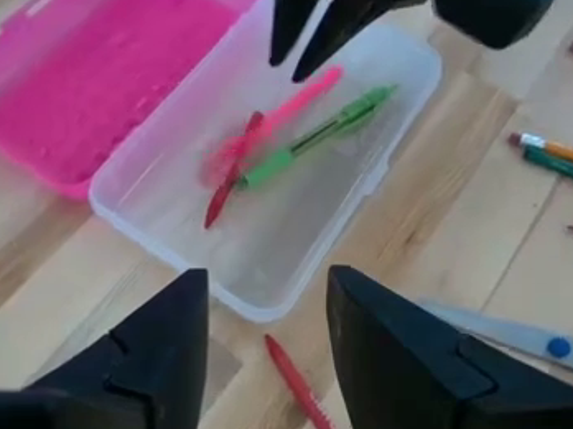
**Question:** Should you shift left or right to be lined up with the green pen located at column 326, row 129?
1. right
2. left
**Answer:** 1

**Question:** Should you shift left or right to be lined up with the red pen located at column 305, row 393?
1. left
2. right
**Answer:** 2

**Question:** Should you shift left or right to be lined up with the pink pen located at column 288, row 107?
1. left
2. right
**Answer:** 2

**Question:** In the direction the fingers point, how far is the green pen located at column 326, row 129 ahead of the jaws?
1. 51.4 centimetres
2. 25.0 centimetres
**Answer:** 2

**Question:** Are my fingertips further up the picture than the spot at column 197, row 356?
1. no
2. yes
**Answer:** 2

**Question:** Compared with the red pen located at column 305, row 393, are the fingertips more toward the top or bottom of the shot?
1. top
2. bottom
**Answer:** 1

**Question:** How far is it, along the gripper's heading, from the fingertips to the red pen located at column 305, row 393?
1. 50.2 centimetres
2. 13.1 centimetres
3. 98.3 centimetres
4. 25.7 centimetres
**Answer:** 2

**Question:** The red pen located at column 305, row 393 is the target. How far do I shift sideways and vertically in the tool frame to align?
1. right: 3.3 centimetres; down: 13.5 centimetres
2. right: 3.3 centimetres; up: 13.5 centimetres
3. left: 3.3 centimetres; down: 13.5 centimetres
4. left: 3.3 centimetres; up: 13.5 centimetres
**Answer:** 1

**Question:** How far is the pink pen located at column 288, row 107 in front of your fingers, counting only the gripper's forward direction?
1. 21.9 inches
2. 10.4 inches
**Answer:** 2

